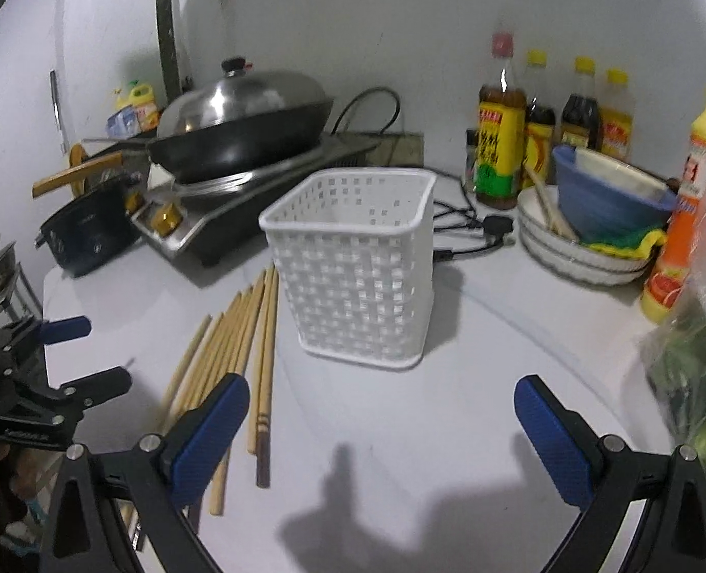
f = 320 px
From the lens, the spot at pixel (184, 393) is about 22cm away.
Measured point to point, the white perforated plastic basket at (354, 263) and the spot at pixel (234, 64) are 45cm apart.
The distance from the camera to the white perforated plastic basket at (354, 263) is 18cm.
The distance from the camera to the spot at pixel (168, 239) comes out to 32cm.
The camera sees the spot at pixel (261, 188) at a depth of 36cm.
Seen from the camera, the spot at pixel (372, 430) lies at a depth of 19cm.
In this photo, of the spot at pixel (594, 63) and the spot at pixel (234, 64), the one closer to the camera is the spot at pixel (594, 63).
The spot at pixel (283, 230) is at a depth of 18cm.
